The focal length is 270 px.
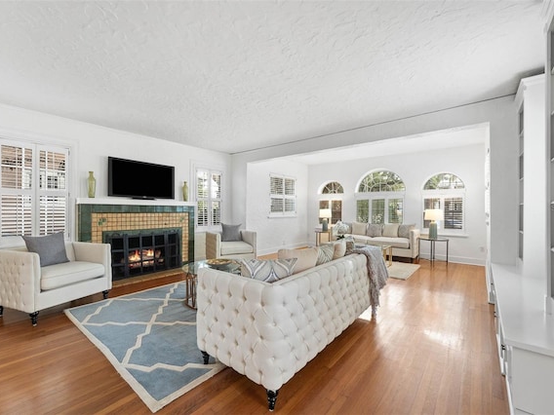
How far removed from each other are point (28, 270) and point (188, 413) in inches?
96.9

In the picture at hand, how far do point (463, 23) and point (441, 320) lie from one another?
2818 mm

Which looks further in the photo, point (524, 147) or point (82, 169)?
point (82, 169)

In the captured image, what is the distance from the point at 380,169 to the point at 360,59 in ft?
17.2

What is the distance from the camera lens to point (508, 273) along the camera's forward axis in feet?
9.46

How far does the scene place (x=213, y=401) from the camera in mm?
1700

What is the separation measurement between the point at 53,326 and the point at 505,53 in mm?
5093

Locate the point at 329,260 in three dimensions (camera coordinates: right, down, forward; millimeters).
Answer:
(482, 493, 2496)

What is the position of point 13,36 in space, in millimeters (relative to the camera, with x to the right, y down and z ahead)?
(-2101, -1362, 2112)

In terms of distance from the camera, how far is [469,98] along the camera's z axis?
342 centimetres

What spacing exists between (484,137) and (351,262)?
491 cm

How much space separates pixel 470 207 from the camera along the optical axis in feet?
19.7

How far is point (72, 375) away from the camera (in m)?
1.96

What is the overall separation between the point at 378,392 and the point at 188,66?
10.3 ft

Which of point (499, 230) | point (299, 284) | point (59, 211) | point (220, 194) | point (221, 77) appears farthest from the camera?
point (220, 194)

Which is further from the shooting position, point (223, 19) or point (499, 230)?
point (499, 230)

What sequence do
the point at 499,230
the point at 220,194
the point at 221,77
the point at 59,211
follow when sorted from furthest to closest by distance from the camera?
the point at 220,194
the point at 59,211
the point at 499,230
the point at 221,77

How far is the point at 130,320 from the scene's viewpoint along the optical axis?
2.87m

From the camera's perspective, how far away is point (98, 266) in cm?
346

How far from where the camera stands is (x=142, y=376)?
193cm

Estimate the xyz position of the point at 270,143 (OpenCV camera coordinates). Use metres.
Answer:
(-0.14, -1.35, 5.68)

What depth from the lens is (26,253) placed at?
278 cm
